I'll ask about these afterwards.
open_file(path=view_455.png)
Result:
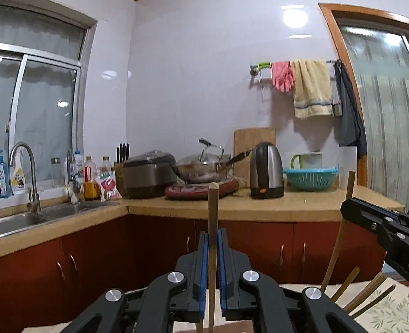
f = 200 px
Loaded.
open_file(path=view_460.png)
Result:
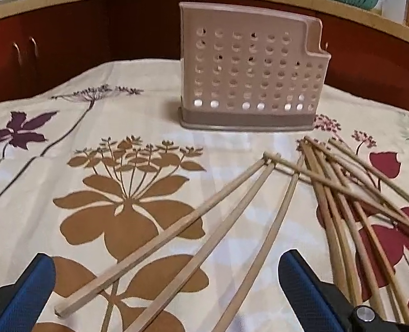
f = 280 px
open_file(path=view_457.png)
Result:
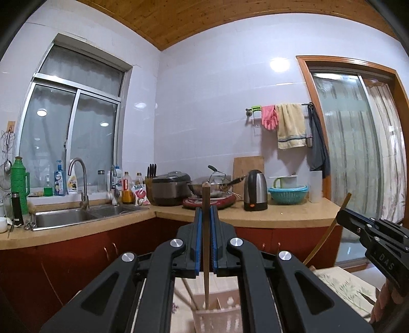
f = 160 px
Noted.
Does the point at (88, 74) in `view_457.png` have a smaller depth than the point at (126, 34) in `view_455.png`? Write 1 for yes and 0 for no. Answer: 1
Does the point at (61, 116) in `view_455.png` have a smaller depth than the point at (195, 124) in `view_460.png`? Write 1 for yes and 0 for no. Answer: 0
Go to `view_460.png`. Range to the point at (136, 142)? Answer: 30.5 centimetres
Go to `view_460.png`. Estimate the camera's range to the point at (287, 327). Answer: 15.0 centimetres
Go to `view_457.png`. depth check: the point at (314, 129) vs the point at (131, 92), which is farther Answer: The point at (131, 92)
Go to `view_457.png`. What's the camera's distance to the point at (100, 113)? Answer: 130.5 centimetres
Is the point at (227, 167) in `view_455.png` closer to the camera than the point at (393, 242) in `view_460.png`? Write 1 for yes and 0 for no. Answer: 0
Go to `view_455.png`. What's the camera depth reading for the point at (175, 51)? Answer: 142.6 centimetres
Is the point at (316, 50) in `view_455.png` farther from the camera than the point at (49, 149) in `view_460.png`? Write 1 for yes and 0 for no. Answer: 1
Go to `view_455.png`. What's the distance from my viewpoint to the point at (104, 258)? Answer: 72.0 centimetres
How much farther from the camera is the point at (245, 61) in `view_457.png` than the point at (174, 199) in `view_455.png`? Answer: 33.5 centimetres
